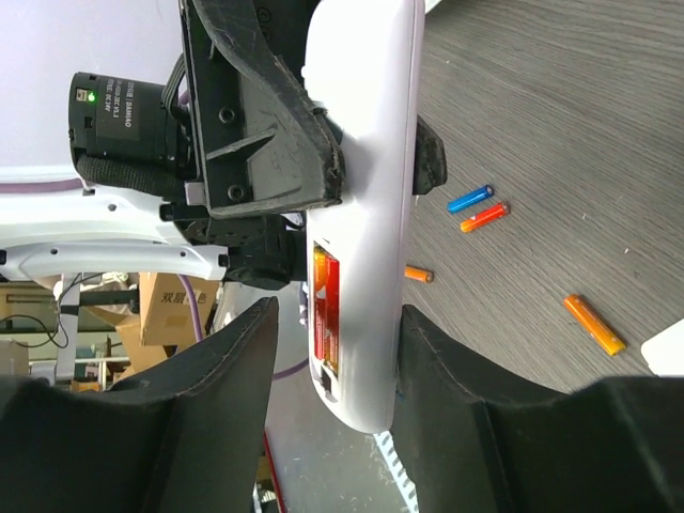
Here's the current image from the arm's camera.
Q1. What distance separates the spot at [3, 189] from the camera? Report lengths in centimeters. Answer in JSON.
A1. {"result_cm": 29.2}

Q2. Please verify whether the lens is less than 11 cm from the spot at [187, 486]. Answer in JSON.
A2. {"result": true}

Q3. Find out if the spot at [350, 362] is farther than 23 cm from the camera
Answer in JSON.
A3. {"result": false}

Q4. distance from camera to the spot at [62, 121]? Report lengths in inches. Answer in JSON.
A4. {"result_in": 22.6}

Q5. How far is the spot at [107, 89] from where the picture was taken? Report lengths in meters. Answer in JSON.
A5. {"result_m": 0.216}

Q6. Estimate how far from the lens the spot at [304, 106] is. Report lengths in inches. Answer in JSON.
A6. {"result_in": 4.5}

